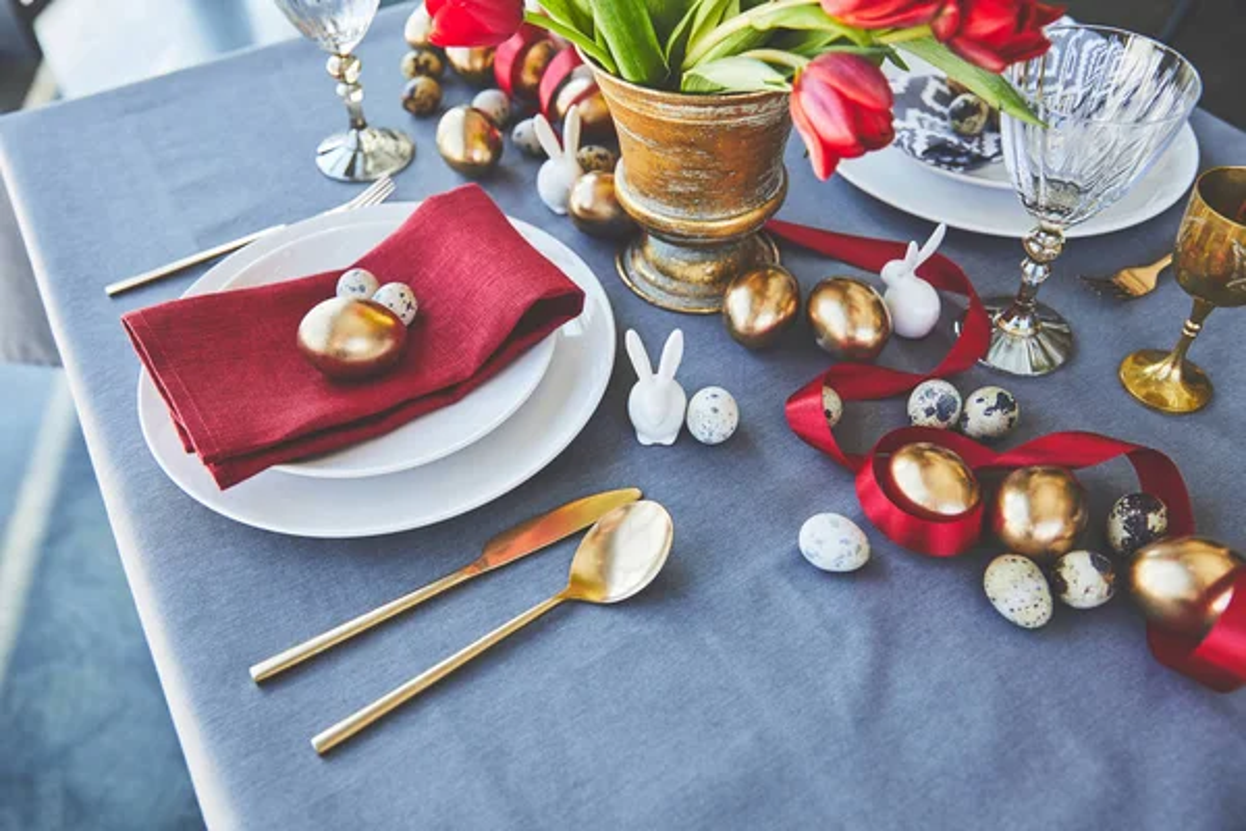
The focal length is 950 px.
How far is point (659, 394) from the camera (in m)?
0.497
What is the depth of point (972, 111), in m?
0.672
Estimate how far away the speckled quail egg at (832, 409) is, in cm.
50.6
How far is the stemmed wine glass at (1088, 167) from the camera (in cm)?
54.0
